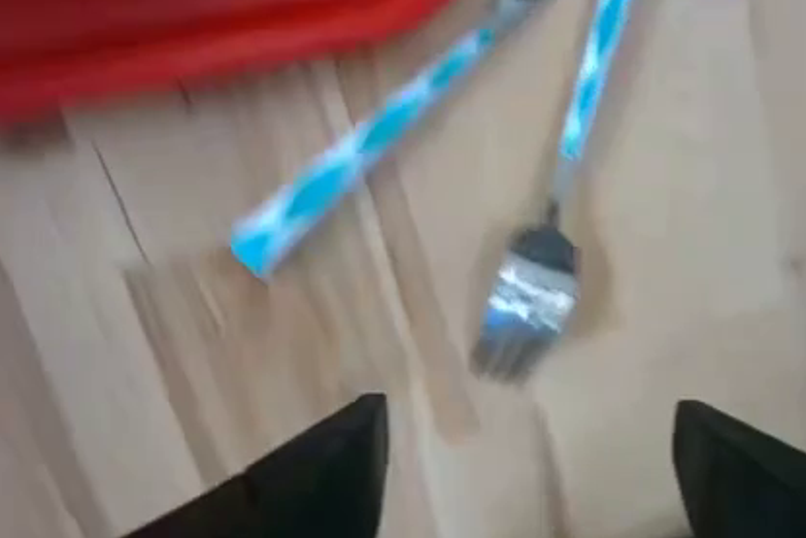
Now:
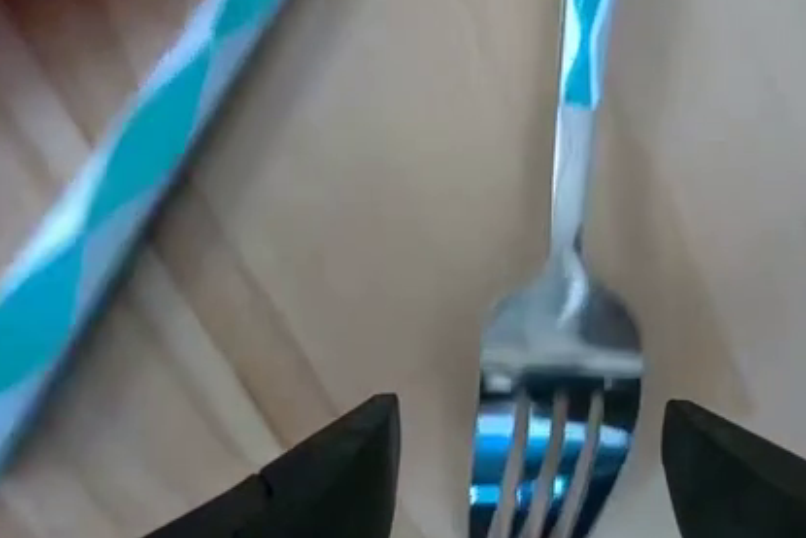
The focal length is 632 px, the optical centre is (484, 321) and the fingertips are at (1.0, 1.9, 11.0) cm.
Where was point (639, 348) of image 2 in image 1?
[576, 273]
